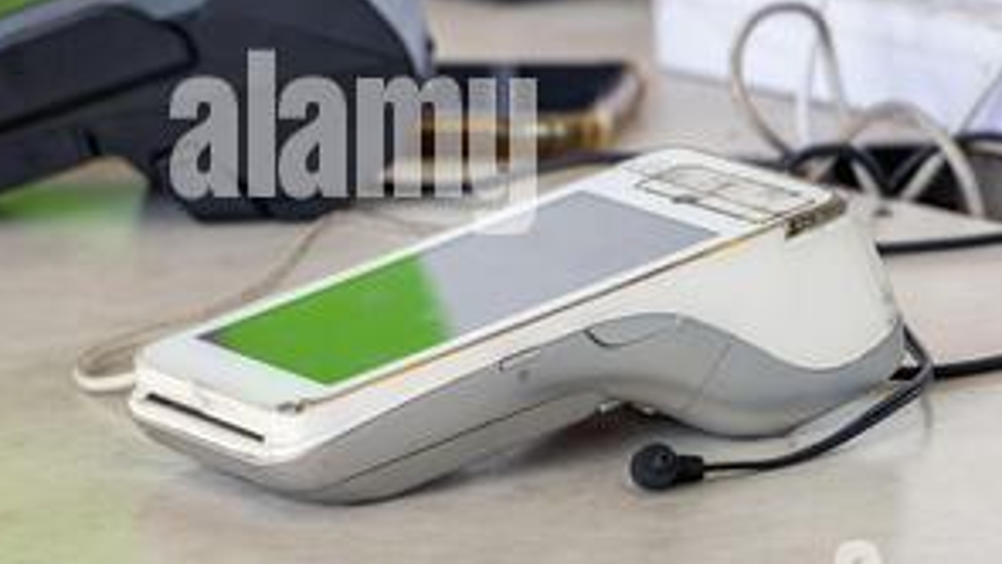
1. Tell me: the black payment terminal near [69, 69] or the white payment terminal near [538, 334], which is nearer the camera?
The white payment terminal
